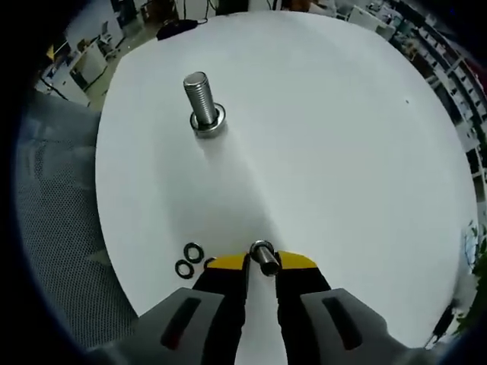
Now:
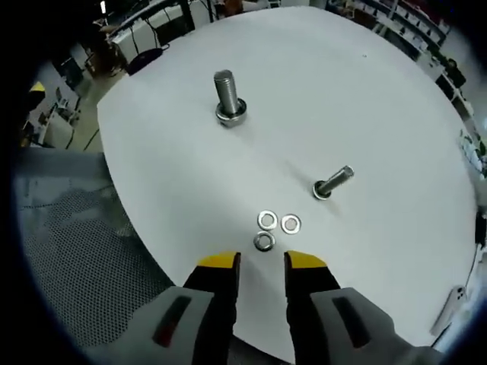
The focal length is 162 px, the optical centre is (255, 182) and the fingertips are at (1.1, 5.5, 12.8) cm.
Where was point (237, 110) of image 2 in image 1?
[212, 121]
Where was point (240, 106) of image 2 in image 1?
[215, 116]
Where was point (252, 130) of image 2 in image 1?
[225, 147]
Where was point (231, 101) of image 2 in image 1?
[205, 110]
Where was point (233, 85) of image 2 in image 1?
[209, 93]
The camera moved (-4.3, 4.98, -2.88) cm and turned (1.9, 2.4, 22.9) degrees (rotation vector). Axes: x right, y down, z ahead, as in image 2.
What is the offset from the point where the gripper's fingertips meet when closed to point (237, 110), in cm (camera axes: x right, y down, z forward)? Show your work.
Match in image 1: (212, 121)
Lens distortion: small
Corrected for the turn = (212, 121) rotated by (-1.9, -2.4, -22.9) degrees = (186, 149)
Shift in x = 186 − 237 = -51 px
Pixels from centre = 186 − 255 = -69 px
Depth = (focal length × move right − pixels from centre × move ahead) ÷ shift = (162 × (-4.3) − (-69) × (-2.88)) ÷ (-51) = (-696.6 − 198.72) ÷ (-51) = -895.32 ÷ (-51) = 17.6 cm
Right of the camera ≈ -2.0 cm
Down from the camera ≈ -8.5 cm
From the fingertips = (right, down, depth) − fingertips = (-2.0, -8.5, 17.6) − (1.1, 5.5, 12.8) = (-3.1, -14.0, 4.8) cm
Between the fingers? no
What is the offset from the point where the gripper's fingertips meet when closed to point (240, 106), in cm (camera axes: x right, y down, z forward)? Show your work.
Match in image 1: (215, 116)
Lens distortion: small
Corrected for the turn = (215, 116) rotated by (-1.9, -2.4, -22.9) degrees = (187, 143)
Shift in x = 187 − 240 = -53 px
Pixels from centre = 187 − 255 = -68 px
Depth = (focal length × move right − pixels from centre × move ahead) ÷ shift = (162 × (-4.3) − (-68) × (-2.88)) ÷ (-53) = (-696.6 − 195.84) ÷ (-53) = -892.44 ÷ (-53) = 16.8 cm
Right of the camera ≈ -1.7 cm
Down from the camera ≈ -8.7 cm
From the fingertips = (right, down, depth) − fingertips = (-1.7, -8.7, 16.8) − (1.1, 5.5, 12.8) = (-2.8, -14.2, 4.0) cm
Between the fingers? no
